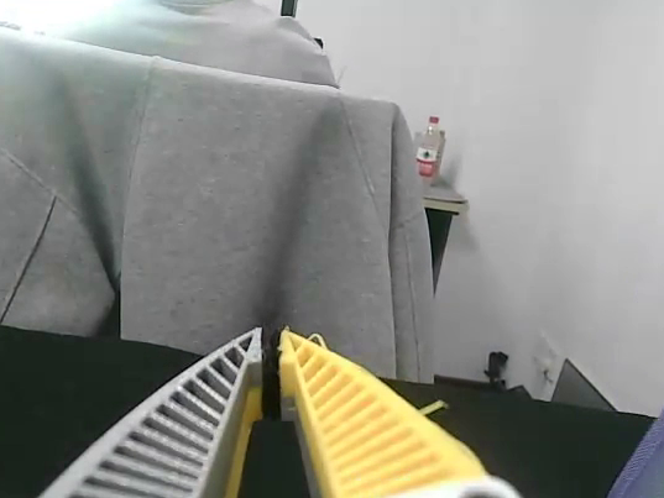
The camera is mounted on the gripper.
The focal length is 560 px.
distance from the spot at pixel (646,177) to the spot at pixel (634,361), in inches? 16.5 in
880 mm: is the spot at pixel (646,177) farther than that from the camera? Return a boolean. true
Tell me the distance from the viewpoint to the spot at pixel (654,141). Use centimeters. 126.8 cm
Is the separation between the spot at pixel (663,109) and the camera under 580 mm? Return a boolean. false
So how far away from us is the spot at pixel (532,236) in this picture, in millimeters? 1709 mm
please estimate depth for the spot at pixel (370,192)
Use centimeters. 50.0 cm
